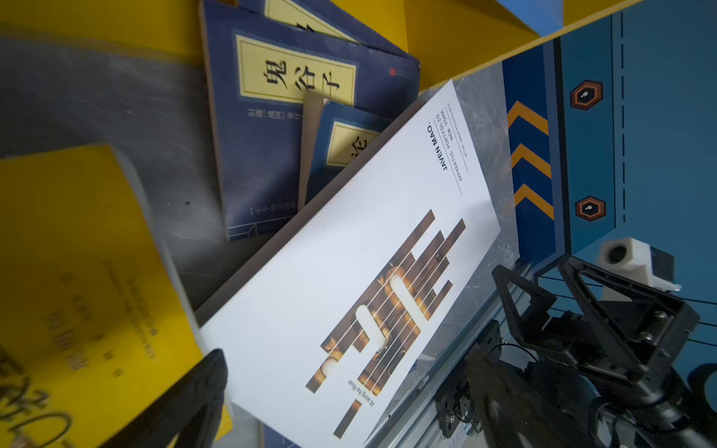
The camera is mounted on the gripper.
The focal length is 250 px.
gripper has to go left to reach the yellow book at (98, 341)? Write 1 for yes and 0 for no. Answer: 1
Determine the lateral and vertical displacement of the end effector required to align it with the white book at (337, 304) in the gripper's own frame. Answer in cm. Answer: It's 0.7 centimeters left and 4.6 centimeters down in the gripper's frame.
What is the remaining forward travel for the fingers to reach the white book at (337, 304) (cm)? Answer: About 7.7 centimeters, forward only.
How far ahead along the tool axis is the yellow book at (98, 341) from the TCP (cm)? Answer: I'd say 1.5 centimeters.
